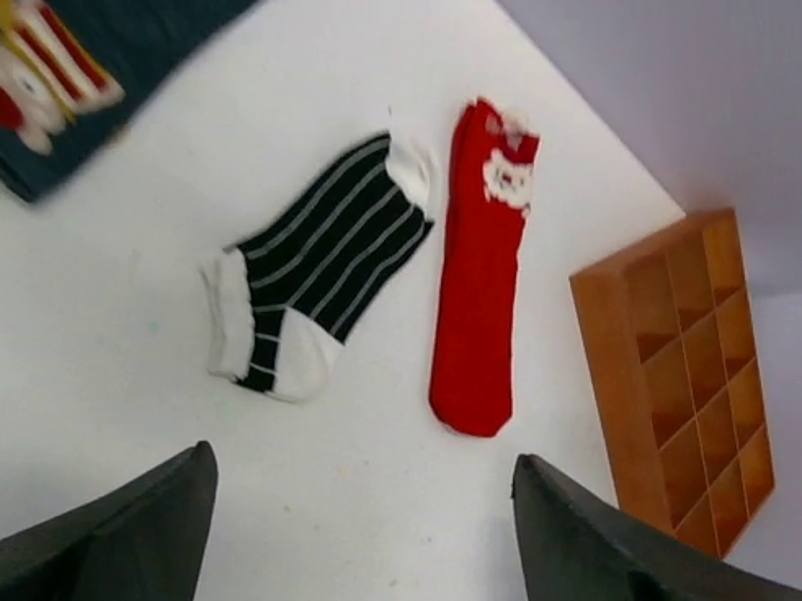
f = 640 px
1. If the wrist camera were remounted upside down, on which side of the navy fabric sock at (30, 79) would the gripper show up in its photos, left or right? Answer in JSON.
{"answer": "left"}
2. If the wrist camera were rolled a half turn about its viewing axis before the shot, which side of the navy fabric sock at (30, 79) would the black-and-white striped sock at (288, 291) appear on, left or right? Answer in JSON.
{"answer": "left"}
3. Cropping in from just one edge, from which edge, top or bottom, would the navy fabric sock at (30, 79) survive longer than the black-and-white striped sock at (288, 291)? Answer in JSON.
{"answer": "bottom"}
